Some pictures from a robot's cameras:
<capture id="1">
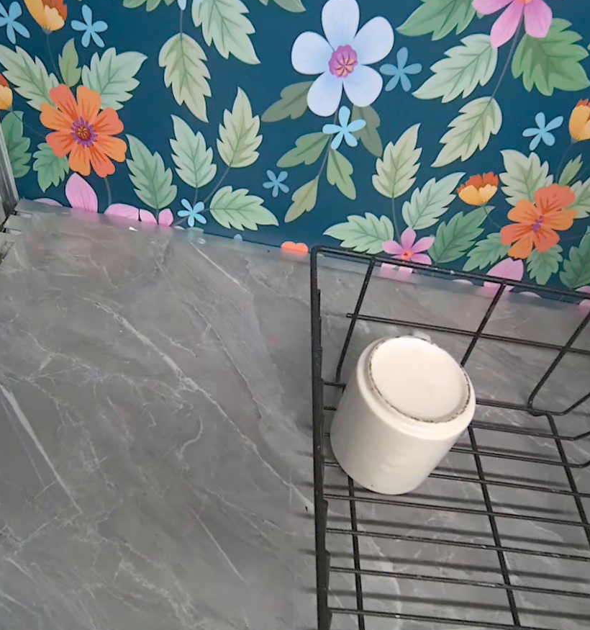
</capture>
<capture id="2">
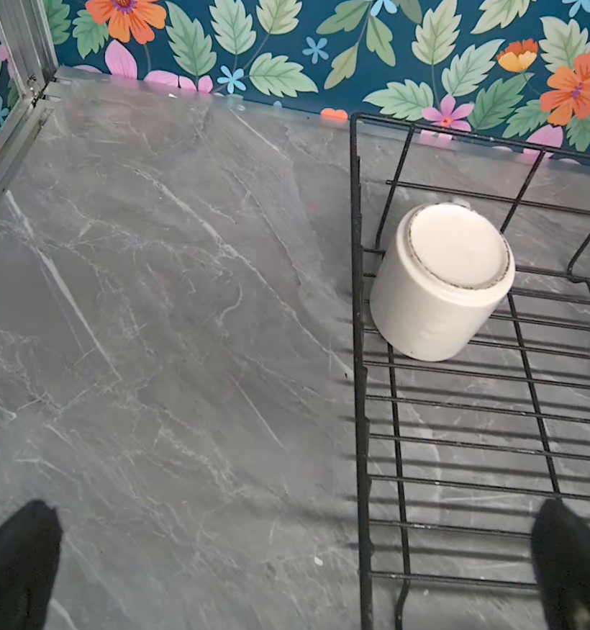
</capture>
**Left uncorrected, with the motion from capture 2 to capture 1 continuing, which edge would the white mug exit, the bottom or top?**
bottom

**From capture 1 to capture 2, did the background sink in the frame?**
no

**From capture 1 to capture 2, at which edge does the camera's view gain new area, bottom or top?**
bottom

